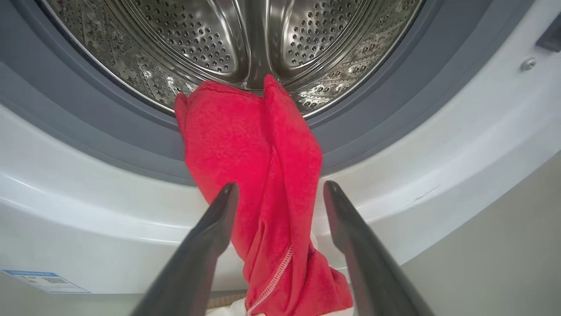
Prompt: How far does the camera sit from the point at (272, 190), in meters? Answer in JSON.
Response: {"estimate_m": 0.151}

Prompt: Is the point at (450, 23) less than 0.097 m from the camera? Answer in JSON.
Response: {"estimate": false}

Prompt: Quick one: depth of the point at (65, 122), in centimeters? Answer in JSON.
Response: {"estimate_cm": 15.1}

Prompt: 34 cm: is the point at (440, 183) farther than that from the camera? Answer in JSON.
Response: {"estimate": false}

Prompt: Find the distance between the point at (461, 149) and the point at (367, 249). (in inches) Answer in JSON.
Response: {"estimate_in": 7.2}

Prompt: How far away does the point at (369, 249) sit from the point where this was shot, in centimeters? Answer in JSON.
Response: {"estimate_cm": 6.4}

